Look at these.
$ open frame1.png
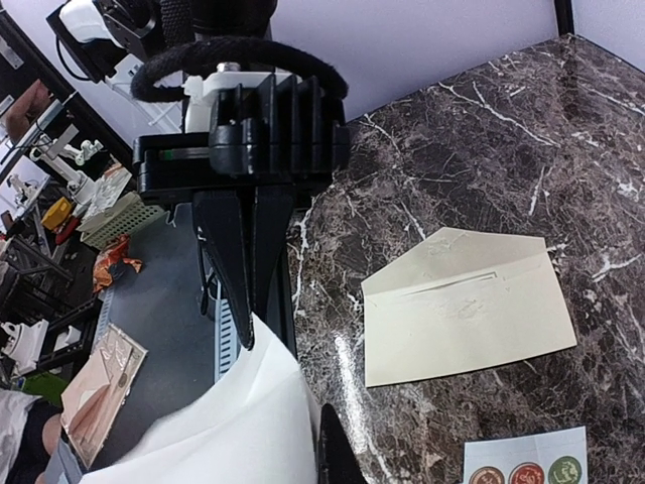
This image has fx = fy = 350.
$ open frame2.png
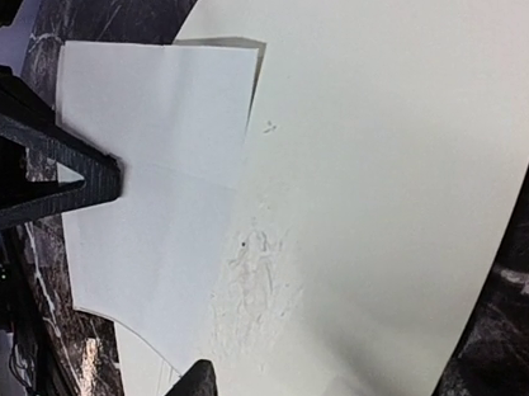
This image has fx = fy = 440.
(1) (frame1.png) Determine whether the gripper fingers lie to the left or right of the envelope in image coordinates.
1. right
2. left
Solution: 2.
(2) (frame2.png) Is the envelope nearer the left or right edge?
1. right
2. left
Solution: 1.
